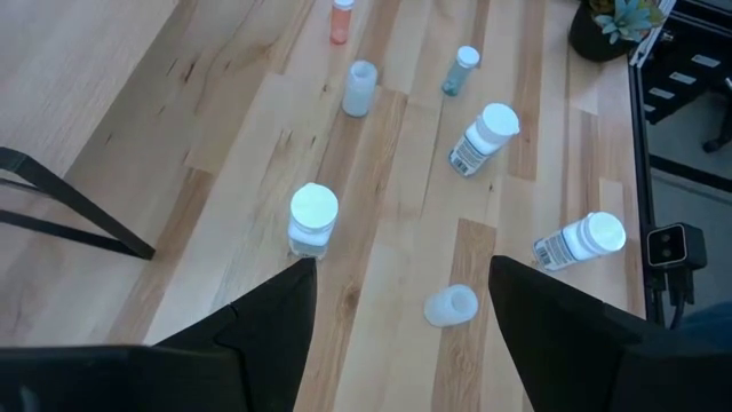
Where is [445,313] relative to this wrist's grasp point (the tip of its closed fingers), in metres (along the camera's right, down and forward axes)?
(0.056, 0.071, 0.214)

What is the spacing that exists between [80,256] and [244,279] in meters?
0.148

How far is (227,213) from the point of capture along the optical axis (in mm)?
374

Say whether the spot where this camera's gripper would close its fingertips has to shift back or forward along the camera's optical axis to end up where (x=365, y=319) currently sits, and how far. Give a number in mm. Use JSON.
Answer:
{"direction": "forward", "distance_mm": 250}

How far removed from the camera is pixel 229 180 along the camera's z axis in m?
0.387

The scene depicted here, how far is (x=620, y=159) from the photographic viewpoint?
49.2 cm

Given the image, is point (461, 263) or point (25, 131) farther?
point (461, 263)

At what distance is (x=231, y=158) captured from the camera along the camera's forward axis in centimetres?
39.7

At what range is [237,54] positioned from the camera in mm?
448

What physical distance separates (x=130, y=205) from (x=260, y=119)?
0.159m

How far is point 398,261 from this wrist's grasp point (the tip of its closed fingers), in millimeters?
280

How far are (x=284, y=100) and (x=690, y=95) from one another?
0.778 meters

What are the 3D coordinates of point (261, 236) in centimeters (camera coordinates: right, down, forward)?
(-10.8, 2.6, 37.2)

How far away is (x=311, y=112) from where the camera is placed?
1.429ft

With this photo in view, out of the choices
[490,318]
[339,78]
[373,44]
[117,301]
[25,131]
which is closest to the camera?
[25,131]

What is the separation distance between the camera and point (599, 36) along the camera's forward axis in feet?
1.639

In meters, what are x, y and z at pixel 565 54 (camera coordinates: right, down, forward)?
(0.294, -0.234, 0.552)

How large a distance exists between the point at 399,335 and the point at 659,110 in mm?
772

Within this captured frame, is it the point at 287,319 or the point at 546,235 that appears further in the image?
the point at 546,235

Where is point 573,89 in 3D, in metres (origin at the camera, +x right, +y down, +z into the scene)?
(0.292, -0.172, 0.526)

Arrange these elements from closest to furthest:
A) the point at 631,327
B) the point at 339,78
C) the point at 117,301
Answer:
the point at 631,327
the point at 117,301
the point at 339,78

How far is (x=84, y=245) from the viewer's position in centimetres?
34.0

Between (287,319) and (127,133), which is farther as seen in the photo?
(127,133)

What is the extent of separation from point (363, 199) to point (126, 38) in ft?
0.808

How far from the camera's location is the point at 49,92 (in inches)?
9.20

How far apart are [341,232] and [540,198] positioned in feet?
0.806

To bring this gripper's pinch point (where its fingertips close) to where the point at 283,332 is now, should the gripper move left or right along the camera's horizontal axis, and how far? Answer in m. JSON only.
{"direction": "left", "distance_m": 0.028}
